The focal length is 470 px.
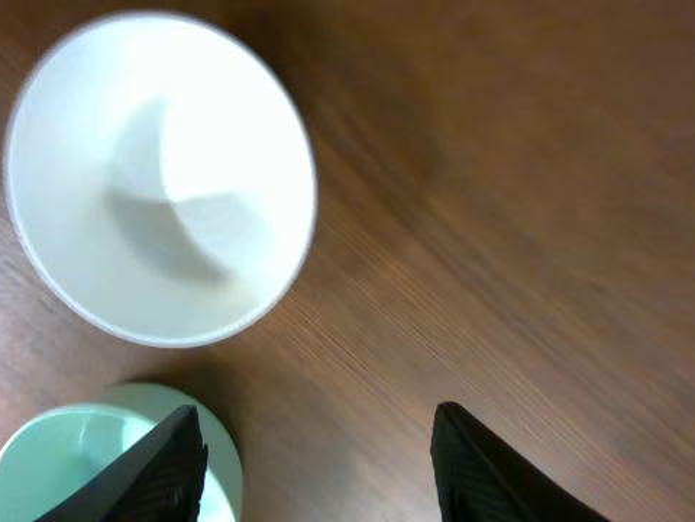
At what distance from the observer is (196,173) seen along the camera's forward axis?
0.683 feet

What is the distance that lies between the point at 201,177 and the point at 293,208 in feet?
0.145

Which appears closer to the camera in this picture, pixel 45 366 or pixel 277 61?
pixel 277 61

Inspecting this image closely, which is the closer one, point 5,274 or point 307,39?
point 307,39

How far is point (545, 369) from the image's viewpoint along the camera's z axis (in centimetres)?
22.0

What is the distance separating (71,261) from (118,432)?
10.7cm

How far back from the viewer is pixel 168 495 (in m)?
0.074

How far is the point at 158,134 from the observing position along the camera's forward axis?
207 millimetres

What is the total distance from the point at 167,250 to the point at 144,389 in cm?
7.4

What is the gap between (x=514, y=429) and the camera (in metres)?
0.228

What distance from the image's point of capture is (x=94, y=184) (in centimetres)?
20.2

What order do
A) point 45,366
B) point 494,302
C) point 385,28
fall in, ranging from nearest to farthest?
1. point 385,28
2. point 494,302
3. point 45,366

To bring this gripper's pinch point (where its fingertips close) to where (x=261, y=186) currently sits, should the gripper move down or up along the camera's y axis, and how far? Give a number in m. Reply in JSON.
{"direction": "up", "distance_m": 0.067}

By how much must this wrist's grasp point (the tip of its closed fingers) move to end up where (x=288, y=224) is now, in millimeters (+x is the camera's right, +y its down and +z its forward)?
(-20, -50, 112)

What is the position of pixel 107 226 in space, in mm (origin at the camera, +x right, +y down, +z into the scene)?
(-108, -15, 206)

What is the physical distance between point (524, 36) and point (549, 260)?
0.093 meters

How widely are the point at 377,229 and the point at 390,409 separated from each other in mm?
89

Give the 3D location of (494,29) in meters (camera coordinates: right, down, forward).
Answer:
(0.059, -0.093, 0.191)

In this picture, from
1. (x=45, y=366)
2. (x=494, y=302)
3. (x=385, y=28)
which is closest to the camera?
(x=385, y=28)

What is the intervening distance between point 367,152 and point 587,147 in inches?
3.57

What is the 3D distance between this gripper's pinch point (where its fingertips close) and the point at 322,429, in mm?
151

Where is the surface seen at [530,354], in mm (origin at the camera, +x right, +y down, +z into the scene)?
(84, 43, 219)

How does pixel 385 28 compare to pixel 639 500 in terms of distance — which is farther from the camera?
pixel 639 500

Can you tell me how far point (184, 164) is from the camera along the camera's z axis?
0.682 feet

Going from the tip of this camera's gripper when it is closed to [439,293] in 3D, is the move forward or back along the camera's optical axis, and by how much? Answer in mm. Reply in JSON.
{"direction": "forward", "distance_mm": 122}

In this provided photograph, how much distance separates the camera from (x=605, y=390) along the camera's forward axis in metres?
0.220

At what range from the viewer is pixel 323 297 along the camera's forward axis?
22.1 centimetres
